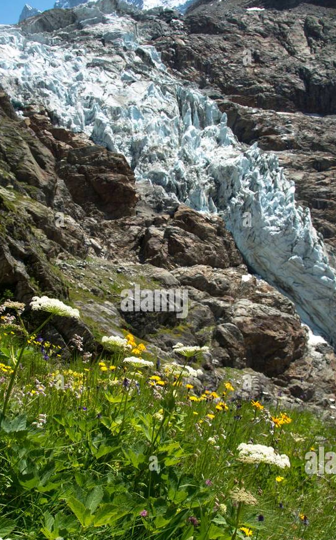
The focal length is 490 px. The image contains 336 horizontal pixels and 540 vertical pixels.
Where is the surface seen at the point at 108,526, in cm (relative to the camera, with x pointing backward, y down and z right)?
(-209, 116, -27)

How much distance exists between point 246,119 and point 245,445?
77724 millimetres

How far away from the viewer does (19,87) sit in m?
44.9

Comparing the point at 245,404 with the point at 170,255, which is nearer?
the point at 245,404

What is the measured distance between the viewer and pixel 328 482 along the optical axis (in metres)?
4.88

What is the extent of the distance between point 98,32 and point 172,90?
13.2 metres

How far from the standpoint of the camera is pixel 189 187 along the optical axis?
43.9 m

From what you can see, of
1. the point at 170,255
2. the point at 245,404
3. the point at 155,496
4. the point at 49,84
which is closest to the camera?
the point at 155,496

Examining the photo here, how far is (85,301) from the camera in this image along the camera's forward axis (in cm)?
2177

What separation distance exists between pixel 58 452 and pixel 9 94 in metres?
45.7

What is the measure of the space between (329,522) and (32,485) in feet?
8.52

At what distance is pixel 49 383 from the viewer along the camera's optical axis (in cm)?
455

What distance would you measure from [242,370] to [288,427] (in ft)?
81.7

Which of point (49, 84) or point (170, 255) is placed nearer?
point (170, 255)

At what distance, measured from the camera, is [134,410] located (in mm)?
3635

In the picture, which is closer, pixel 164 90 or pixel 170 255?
pixel 170 255

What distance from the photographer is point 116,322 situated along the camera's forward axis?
2146cm

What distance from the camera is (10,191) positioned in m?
25.0

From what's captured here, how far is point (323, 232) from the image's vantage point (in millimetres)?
66711

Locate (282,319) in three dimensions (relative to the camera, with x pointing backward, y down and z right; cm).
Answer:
(-3557, 361, 829)

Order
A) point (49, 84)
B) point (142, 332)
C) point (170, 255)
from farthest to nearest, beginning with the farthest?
point (49, 84), point (170, 255), point (142, 332)

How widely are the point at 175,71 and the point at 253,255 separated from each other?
46.4m

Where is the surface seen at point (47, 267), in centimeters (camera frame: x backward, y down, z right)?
(-1144, -5, -280)
